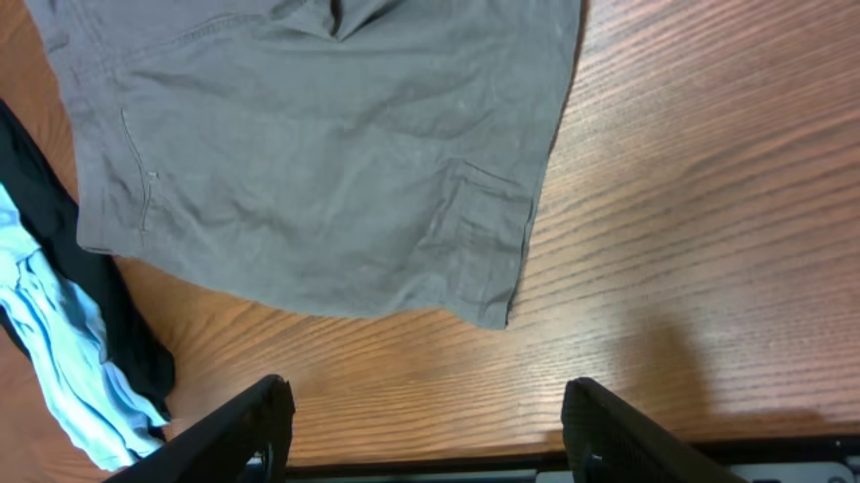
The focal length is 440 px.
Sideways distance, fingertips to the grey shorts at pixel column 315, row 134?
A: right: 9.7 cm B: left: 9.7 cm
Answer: B: left: 9.7 cm
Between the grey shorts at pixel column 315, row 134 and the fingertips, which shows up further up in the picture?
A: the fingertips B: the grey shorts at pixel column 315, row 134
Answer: B: the grey shorts at pixel column 315, row 134
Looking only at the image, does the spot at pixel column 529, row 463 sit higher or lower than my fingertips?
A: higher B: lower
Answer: B: lower
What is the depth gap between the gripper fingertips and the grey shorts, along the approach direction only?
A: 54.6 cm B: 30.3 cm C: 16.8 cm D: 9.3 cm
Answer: B: 30.3 cm
